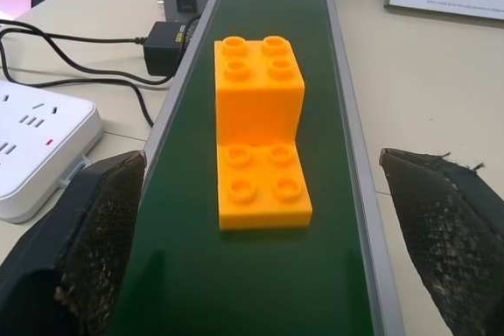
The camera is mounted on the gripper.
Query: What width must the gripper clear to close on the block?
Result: 3.0 cm
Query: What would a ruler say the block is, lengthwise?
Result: 7.3 cm
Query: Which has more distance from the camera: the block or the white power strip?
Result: the white power strip
